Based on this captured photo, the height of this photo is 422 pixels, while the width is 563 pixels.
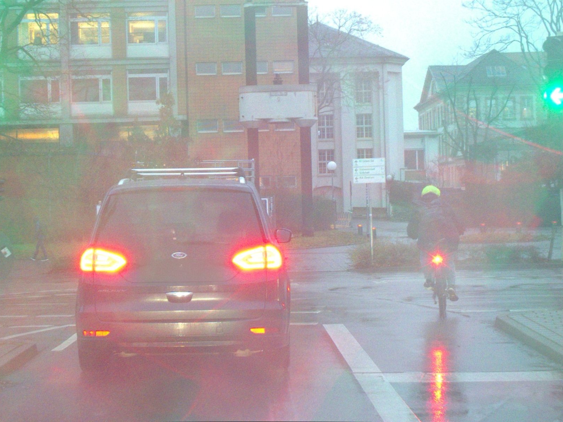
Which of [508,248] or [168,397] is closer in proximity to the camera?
[168,397]

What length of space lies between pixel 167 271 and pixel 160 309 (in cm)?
31

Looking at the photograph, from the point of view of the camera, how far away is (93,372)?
9.55 metres

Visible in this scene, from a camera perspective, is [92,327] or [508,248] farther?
[508,248]

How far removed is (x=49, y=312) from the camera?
10310 millimetres

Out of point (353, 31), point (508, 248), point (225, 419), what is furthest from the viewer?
point (353, 31)

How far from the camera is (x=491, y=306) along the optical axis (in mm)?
10410

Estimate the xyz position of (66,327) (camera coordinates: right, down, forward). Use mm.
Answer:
(-1700, 921, 9518)

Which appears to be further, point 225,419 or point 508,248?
point 508,248

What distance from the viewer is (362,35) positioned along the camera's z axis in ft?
44.7

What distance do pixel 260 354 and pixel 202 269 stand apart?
81 centimetres

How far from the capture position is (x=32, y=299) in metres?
9.59

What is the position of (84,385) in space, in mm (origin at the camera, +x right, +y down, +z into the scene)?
(-1568, 1382, 9582)

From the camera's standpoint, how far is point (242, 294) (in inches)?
377

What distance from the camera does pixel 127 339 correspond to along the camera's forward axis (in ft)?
31.4

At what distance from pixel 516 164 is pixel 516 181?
0.48 ft

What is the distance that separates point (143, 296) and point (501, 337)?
3.16 m

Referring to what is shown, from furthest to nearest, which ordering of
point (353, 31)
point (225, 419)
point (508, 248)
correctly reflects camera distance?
1. point (353, 31)
2. point (508, 248)
3. point (225, 419)

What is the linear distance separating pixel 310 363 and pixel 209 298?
95 centimetres

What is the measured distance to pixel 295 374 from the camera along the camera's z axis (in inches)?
382

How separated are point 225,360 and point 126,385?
0.82 metres

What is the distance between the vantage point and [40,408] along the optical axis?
9.84 metres

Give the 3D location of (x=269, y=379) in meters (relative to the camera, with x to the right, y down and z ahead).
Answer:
(-0.10, 1.33, 9.57)
